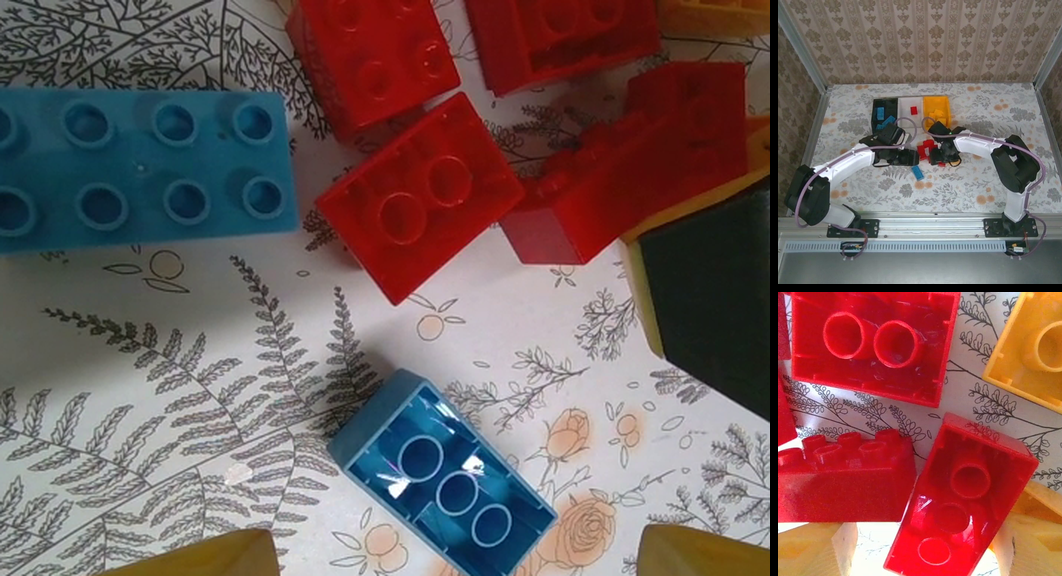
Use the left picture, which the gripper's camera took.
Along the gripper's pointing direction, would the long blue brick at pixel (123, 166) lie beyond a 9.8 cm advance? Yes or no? No.
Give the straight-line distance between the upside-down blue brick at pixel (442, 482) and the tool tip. 6.4 cm.
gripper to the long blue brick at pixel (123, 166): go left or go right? Left.
